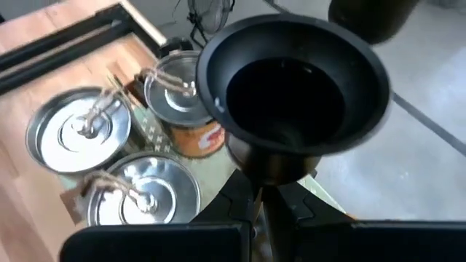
Which one is closer to the lens, the spot at (240, 27) or the spot at (94, 251), in this image?
The spot at (94, 251) is in front.
Identify the one closer to the camera: the spot at (419, 30) or the black slim-stemmed candle stick holder near (292, 87).
The black slim-stemmed candle stick holder near (292, 87) is closer.
In terms of distance from the camera, does the spot at (170, 10) exceed the spot at (172, 172)?
yes
What's the range from the camera to the spot at (391, 64)?
65.1 inches from the camera.
The spot at (436, 66) — depth?
Approximately 66.1 inches.
How far apart are the spot at (240, 27) and the black slim-stemmed candle stick holder near (292, 87) in real space, point to point?
Best guess: 1.1 inches.
